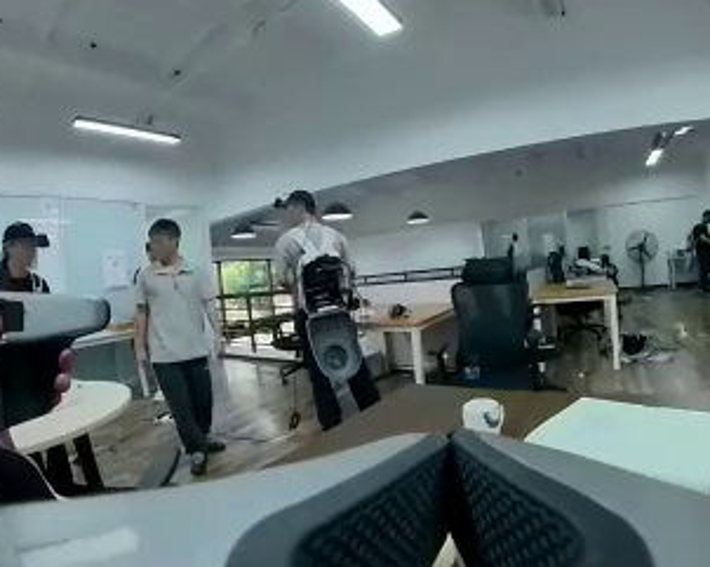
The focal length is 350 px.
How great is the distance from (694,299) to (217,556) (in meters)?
6.454

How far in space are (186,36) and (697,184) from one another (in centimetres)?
687.1

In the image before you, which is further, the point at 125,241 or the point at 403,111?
the point at 125,241

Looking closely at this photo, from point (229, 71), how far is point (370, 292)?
3.156m

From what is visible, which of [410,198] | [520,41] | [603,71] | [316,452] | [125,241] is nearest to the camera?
[316,452]

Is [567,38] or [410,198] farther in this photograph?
[410,198]

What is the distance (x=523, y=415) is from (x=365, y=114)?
368.4 cm

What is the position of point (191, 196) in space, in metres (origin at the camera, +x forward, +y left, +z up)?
(5.513, 2.595, 1.309)

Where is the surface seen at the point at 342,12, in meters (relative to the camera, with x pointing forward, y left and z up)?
(3.002, 0.263, 2.614)

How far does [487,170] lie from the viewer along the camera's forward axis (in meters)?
5.195

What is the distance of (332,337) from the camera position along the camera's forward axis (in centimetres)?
235.7

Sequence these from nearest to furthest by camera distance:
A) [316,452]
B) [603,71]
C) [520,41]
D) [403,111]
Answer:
1. [316,452]
2. [603,71]
3. [520,41]
4. [403,111]

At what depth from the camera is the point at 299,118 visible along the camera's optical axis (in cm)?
432.3

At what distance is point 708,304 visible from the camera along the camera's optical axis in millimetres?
3493

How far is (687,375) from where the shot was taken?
1.980 m

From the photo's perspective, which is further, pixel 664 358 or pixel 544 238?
pixel 544 238

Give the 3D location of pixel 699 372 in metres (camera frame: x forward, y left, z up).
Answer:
(1.943, -2.674, -0.795)

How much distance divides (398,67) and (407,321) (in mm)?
2684

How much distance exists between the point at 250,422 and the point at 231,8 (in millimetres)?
3775

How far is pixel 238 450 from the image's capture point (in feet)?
8.234

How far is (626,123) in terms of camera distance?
2.163 metres

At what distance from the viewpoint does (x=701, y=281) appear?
3670 mm

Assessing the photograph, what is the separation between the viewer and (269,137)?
469.5 cm
